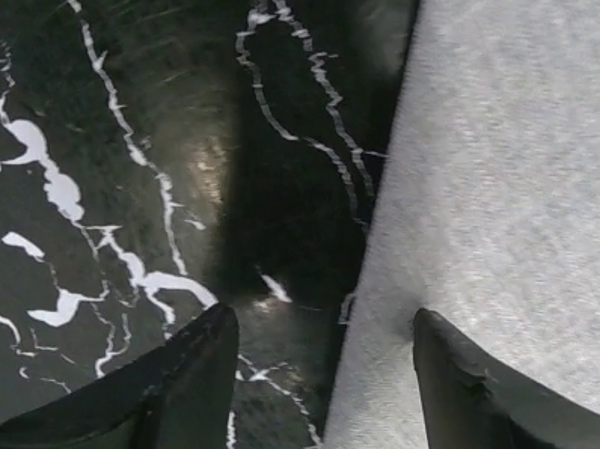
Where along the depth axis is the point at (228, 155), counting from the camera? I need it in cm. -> Around 15.0 centimetres.
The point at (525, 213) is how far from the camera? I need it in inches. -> 5.9 inches from the camera.
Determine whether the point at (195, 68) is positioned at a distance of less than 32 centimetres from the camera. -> Yes
